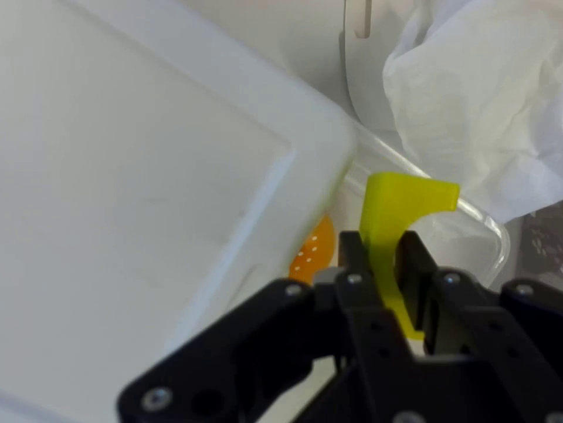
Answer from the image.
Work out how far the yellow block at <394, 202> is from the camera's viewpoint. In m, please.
0.158 m.
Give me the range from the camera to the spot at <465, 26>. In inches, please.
8.5 in.
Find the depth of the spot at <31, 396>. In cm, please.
19.2 cm.
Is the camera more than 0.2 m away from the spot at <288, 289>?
No.
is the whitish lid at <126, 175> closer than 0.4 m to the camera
Yes.
